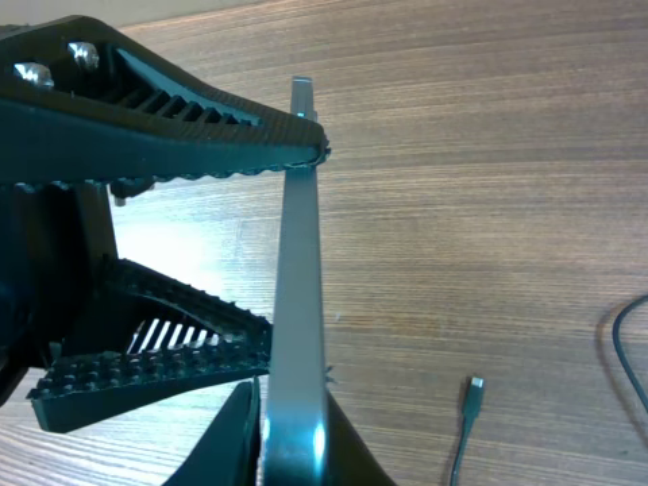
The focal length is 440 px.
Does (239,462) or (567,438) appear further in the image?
(567,438)

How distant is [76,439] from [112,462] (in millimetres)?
48

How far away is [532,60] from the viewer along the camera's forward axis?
0.44 m

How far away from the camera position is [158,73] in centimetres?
11.0

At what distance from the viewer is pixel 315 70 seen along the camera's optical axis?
48.3 cm

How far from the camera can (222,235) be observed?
0.44 metres

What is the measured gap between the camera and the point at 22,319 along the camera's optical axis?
116 millimetres

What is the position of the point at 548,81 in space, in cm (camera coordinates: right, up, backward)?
(20.8, 15.1, -42.8)

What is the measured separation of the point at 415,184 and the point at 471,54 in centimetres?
15.1

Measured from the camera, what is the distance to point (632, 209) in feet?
1.25

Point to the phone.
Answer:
[297,257]

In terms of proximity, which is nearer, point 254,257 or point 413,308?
point 413,308

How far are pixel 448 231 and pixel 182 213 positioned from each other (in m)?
0.27

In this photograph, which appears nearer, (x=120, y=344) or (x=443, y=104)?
(x=120, y=344)

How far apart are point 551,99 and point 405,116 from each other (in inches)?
5.13

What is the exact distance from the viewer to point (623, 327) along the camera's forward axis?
0.35 metres

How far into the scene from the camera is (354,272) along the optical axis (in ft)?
1.33

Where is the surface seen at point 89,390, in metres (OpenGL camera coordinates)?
(-0.071, -0.045, -0.127)
